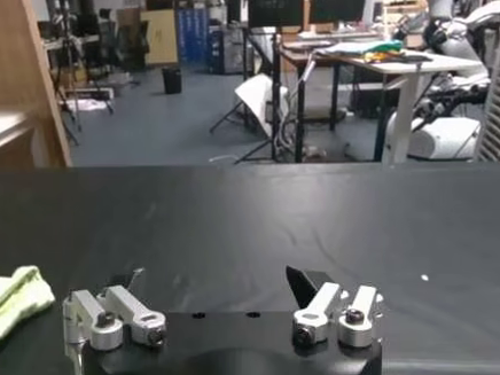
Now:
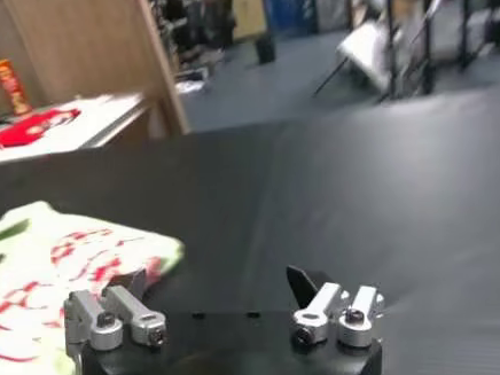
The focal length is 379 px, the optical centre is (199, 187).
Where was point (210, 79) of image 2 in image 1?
[115, 101]
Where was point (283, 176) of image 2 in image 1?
[119, 223]
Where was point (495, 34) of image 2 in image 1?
[355, 105]
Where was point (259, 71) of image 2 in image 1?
[164, 100]
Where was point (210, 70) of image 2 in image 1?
[115, 91]
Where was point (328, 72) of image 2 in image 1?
[225, 112]
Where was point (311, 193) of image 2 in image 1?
[135, 243]
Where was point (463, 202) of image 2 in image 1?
[243, 263]
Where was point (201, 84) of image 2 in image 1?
[105, 104]
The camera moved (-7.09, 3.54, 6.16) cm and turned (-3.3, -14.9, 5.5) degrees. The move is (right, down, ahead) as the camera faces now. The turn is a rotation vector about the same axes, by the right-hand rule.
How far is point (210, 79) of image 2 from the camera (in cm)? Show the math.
In image 1: (115, 101)
Lens distortion: small
With the camera's turn undone = (115, 101) rotated by (3.3, 14.9, -5.5) degrees = (206, 84)
Parallax in y = 84 - 79 = 5 px, too small to triangulate
Depth by eye ≈ 493.5 cm
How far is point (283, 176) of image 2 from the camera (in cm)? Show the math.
In image 1: (119, 223)
Lens distortion: small
With the camera's turn undone = (119, 223) rotated by (3.3, 14.9, -5.5) degrees = (221, 203)
Parallax in x = 221 - 283 = -62 px
Pixels from centre = 221 - 199 = 22 px
Depth = (focal length × move right - pixels from centre × move ahead) / parallax = (379 × (-7.09) - 22 × 6.16) / (-62) = (-2687.11 - 135.52) / (-62) = -2822.63 / (-62) = 45.5 cm
